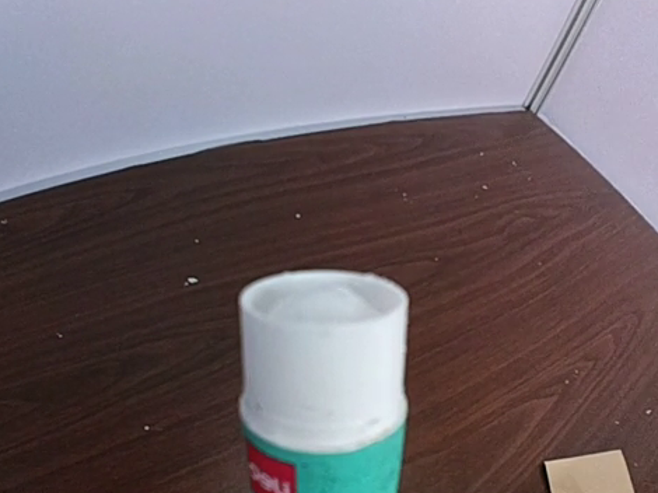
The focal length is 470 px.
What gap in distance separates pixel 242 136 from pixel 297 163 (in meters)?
0.082

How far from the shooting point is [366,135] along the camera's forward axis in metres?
0.634

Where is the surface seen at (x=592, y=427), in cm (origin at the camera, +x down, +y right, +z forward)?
(17.5, 26.5, 39.5)

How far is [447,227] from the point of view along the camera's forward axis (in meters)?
0.540

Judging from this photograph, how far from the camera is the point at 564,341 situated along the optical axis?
1.526 ft

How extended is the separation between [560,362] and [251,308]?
1.554 feet

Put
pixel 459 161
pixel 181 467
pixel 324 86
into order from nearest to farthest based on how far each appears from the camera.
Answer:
pixel 181 467, pixel 324 86, pixel 459 161

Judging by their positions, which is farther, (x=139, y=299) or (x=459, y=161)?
(x=459, y=161)

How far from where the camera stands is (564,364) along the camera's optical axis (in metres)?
0.441

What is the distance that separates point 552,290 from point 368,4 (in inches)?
16.24

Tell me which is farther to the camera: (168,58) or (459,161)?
(459,161)

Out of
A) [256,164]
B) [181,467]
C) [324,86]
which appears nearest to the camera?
[181,467]

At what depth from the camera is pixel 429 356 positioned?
41.1 cm

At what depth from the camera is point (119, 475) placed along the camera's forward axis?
11.02 inches

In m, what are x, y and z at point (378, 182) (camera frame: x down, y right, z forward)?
(-0.077, 0.060, 0.567)

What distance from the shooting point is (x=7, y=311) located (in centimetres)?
33.9

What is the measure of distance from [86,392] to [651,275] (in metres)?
0.733

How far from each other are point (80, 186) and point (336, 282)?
47.6cm

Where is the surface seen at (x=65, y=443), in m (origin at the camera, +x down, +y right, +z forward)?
(0.139, -0.191, 0.283)

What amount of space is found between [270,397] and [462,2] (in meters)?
0.703

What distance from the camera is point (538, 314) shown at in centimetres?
48.2

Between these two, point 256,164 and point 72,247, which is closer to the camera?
point 72,247

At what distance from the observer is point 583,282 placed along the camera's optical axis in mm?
540
